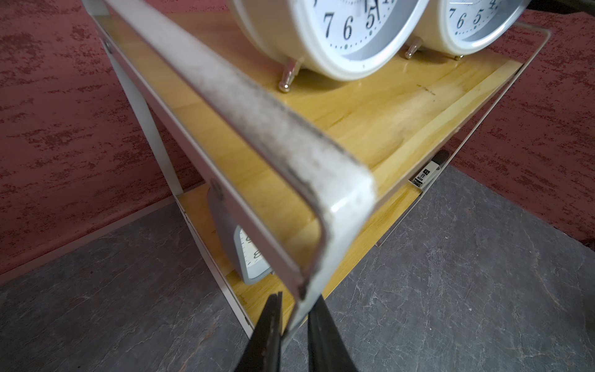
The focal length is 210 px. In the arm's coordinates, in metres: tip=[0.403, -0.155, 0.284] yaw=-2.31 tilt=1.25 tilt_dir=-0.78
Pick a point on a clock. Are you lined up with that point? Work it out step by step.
Clock: pixel (339, 37)
Going straight down, the gripper lands at: (295, 302)
Gap right in the image ≈ 0.010 m
Gap up in the image ≈ 0.074 m
Image right, in the arm's axes = (cos(yaw), sin(yaw)) = (cos(-2.31), sin(-2.31)) = (-0.674, -0.739)
Image up, in the arm's axes = (-sin(yaw), cos(yaw)) = (0.739, -0.674)
Move = gap right * image right + gap up * image up = 0.010 * (-0.674, -0.739) + 0.074 * (0.739, -0.674) = (0.048, -0.057) m
New position = tip + move = (0.403, -0.155) + (0.048, -0.057) = (0.451, -0.212) m
Length of the move = sqrt(0.048^2 + (-0.057)^2) = 0.075 m
Lined up (within 0.02 m)? 0.075 >= 0.02, so no
